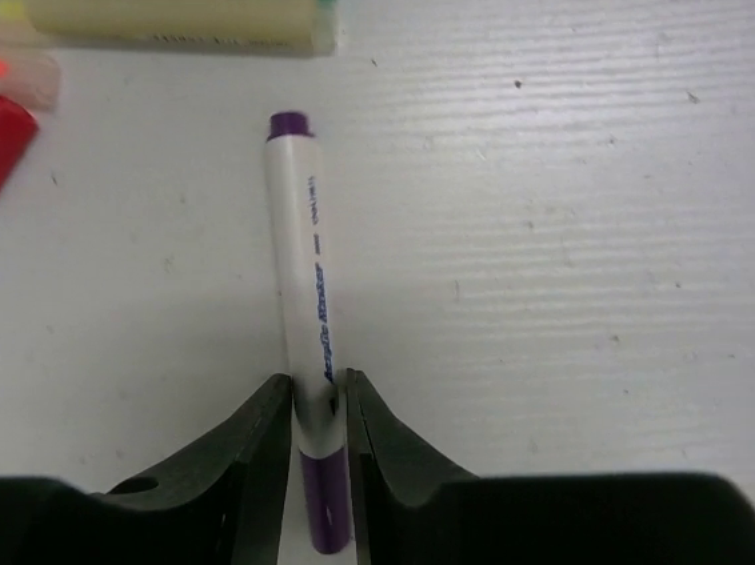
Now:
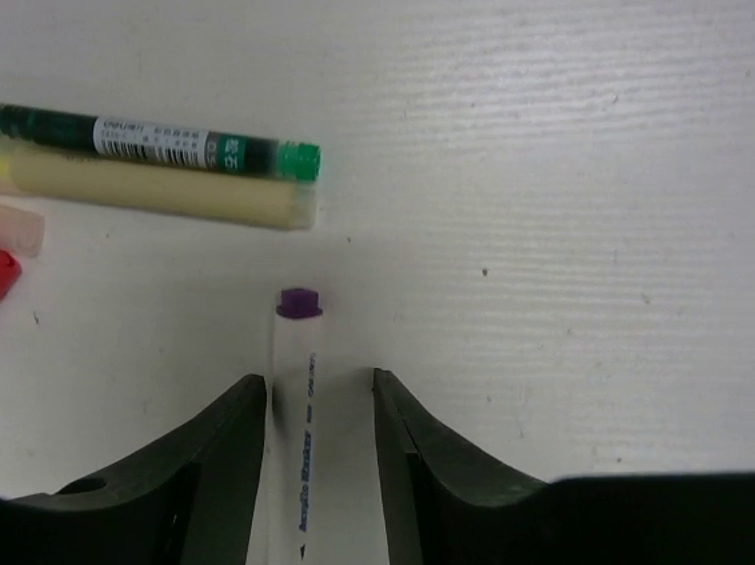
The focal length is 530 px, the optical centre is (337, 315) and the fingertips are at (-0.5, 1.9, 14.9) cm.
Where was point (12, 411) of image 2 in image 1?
[32, 282]
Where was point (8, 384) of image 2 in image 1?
[28, 252]
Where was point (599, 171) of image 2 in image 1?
out of view
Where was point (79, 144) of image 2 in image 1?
out of view
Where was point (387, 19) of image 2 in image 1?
out of view
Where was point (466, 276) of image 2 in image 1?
[497, 90]
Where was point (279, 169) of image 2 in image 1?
out of view
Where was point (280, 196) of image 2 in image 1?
[302, 11]
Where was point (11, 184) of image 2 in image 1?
[27, 24]
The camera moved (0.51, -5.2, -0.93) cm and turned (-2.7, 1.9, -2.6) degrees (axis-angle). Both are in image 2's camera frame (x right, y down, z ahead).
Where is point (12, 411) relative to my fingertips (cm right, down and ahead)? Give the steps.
Same point in image 1: (32, 282)
Lens distortion: small
Corrected for the turn = (32, 282) rotated by (2.7, -1.9, 2.6) degrees = (9, 241)
Disparity in y = 241 - 411 = -170 px
Pixels from centre = 241 - 315 = -74 px
Depth = (focal length * move down - pixels from centre * move ahead) / disparity = (530 * (-5.2) - (-74) * (-0.93)) / (-170) = (-2756 - 68.82) / (-170) = -2824.82 / (-170) = 16.6 cm
Right of the camera = (x - centre x) * depth / focal length = (12 - 337) * 16.6 / 530 = -10.2 cm
Down from the camera = (y - centre y) * depth / focal length = (411 - 315) * 16.6 / 530 = 3.0 cm
From the fingertips = (right, down, depth) - fingertips = (-10.2, 3.0, 16.6) - (-0.5, 1.9, 14.9) = (-9.7, 1.1, 1.7) cm
Would the fingertips close on that exact spot? no
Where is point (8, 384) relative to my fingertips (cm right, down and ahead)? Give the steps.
Same point in image 1: (28, 252)
Lens distortion: small
Corrected for the turn = (28, 252) rotated by (2.7, -1.9, 2.6) degrees = (5, 210)
Disparity in y = 210 - 384 = -174 px
Pixels from centre = 210 - 315 = -105 px
Depth = (focal length * move down - pixels from centre * move ahead) / disparity = (530 * (-5.2) - (-105) * (-0.93)) / (-174) = (-2756 - 97.65) / (-174) = -2853.65 / (-174) = 16.4 cm
Right of the camera = (x - centre x) * depth / focal length = (8 - 337) * 16.4 / 530 = -10.2 cm
Down from the camera = (y - centre y) * depth / focal length = (384 - 315) * 16.4 / 530 = 2.1 cm
From the fingertips = (right, down, depth) - fingertips = (-10.2, 2.1, 16.4) - (-0.5, 1.9, 14.9) = (-9.7, 0.2, 1.5) cm
Would the fingertips close on that exact spot? no
